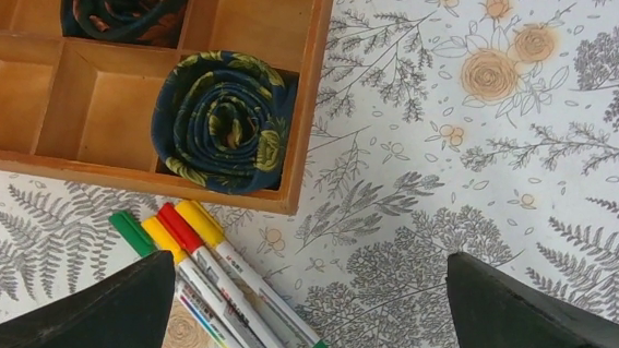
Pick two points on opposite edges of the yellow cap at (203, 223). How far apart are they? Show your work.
Real size ≈ 4.0 cm
Edges: (182, 201), (221, 242)
Size in the image = sqrt((221 - 182)^2 + (242 - 201)^2) = 57 px
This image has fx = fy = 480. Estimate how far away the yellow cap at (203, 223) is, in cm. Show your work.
Distance = focal length * real size / size in the image = 480 * 4.0 / 57 = 33.7 cm
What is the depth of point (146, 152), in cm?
34.7
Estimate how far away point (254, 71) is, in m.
0.299
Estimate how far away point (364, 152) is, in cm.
33.7
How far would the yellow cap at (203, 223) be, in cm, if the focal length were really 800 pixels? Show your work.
Distance = focal length * real size / size in the image = 800 * 4.0 / 57 = 56.1 cm
